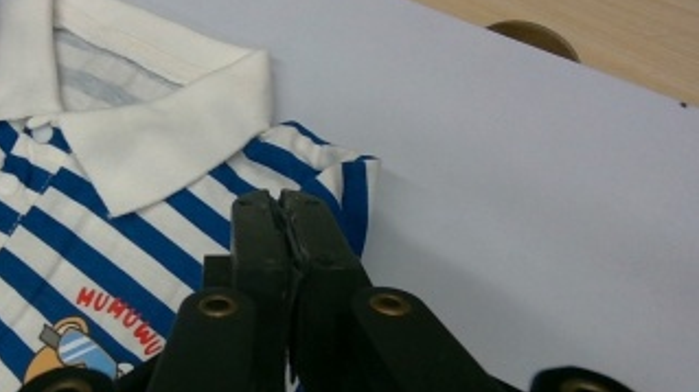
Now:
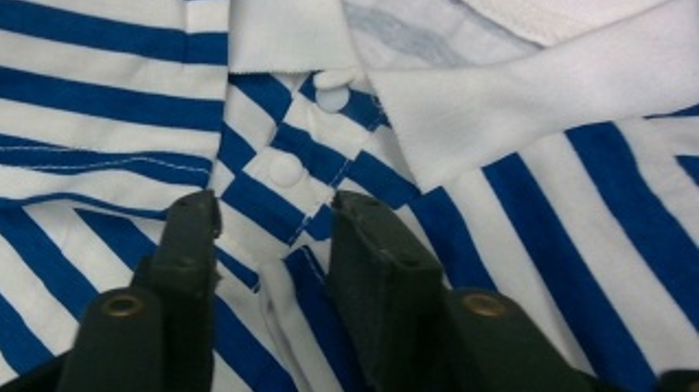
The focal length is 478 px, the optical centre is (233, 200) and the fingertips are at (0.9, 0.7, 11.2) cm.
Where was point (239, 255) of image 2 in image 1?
out of view
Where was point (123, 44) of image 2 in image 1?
out of view
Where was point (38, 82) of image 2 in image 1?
out of view
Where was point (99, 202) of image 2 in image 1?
out of view
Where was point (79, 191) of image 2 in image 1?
out of view
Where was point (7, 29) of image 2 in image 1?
out of view
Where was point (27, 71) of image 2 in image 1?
out of view
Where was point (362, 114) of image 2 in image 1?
[62, 143]
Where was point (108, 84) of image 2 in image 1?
out of view
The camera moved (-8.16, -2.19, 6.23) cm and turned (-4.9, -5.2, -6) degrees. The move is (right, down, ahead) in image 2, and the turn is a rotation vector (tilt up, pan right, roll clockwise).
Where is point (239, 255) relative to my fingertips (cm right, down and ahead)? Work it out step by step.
Same point in image 1: out of view, so can't triangulate
Depth ≈ 12.2 cm
Right of the camera = (x - centre x) × depth / focal length = (239 - 233) × 12.2 / 478 = 0.2 cm
Down from the camera = (y - centre y) × depth / focal length = (255 - 200) × 12.2 / 478 = 1.4 cm
From the fingertips = (right, down, depth) - fingertips = (0.2, 1.4, 12.2) - (0.9, 0.7, 11.2) = (-0.7, 0.7, 1.0) cm
Between the fingers? maybe
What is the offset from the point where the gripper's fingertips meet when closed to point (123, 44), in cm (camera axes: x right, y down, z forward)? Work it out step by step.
Same point in image 1: out of view, so can't triangulate
Depth ≈ 13.4 cm
Right of the camera = (x - centre x) × depth / focal length = (123 - 233) × 13.4 / 478 = -3.1 cm
Down from the camera = (y - centre y) × depth / focal length = (44 - 200) × 13.4 / 478 = -4.4 cm
From the fingertips = (right, down, depth) - fingertips = (-3.1, -4.4, 13.4) - (0.9, 0.7, 11.2) = (-4.0, -5.1, 2.2) cm
Between the fingers? no
